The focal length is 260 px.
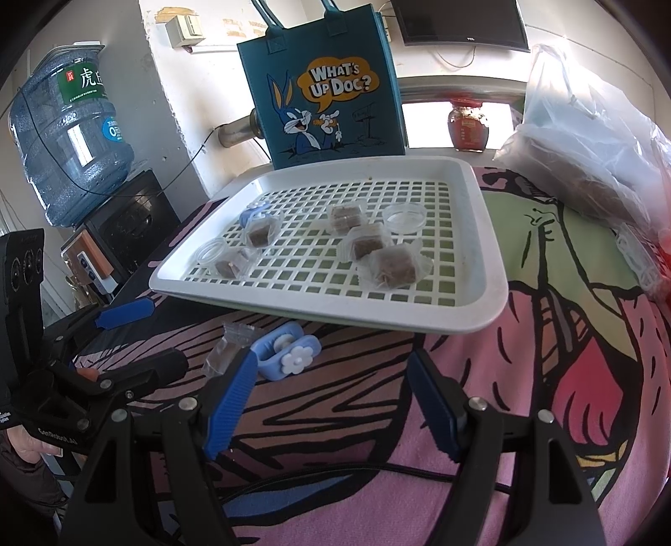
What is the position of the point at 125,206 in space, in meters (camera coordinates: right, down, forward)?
(-0.418, -0.154, 0.376)

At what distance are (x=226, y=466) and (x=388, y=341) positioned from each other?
0.128 meters

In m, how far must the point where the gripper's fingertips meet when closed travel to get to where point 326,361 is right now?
0.030

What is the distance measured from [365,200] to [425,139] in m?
0.319

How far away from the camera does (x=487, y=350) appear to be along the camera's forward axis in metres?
0.130

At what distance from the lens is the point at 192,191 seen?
0.508m

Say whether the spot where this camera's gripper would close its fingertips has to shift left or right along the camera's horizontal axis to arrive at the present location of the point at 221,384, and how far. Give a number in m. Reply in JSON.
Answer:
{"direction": "left", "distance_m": 0.043}

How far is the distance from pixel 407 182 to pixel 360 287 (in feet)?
0.597

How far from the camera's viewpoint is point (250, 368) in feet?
0.341

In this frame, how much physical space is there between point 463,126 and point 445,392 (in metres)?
0.458

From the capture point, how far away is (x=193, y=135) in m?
0.439

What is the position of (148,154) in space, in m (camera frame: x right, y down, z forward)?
(-0.449, -0.313, 0.449)

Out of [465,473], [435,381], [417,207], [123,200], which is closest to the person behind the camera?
[465,473]

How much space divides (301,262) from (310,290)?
37 millimetres

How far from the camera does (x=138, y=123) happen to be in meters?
0.383

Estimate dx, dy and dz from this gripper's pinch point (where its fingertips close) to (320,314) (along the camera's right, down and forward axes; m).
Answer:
(-0.008, -0.020, 0.009)

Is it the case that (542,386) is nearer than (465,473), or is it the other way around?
(465,473)

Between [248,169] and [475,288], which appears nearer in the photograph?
[475,288]

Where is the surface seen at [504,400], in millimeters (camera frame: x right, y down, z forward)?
(93, 63, 106)

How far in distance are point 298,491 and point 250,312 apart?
14.3cm

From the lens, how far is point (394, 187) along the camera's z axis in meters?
0.285

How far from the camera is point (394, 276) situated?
160 millimetres

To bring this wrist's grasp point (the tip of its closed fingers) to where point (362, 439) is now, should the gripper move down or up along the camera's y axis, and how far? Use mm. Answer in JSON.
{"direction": "down", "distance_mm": 44}

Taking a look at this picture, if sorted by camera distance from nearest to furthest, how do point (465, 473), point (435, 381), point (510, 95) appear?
point (465, 473) < point (435, 381) < point (510, 95)

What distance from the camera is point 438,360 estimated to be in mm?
137

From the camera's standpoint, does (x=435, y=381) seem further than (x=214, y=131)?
No

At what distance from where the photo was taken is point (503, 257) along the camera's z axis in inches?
6.99
